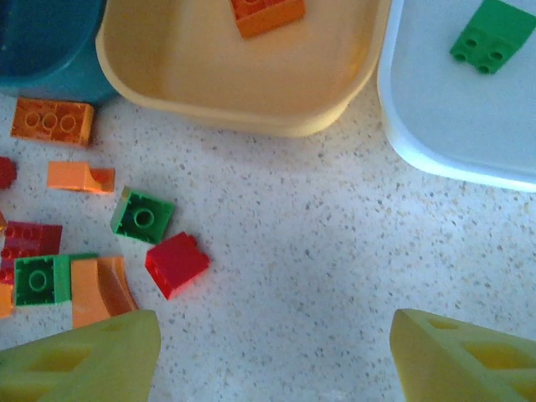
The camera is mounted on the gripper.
Query: From the camera's view, is it untrue that the orange brick @ (39, 121) is not to the right of the green brick @ (142, 217)?
a) yes
b) no
Result: b
Query: Sharing only one half of the picture, left or right, which half would mostly show the green brick @ (142, 217)?
a) left
b) right
Result: a
Query: From the camera's view, to sweep the orange brick @ (39, 121) away from the gripper, do you sweep to the left?
a) no
b) yes
Result: b
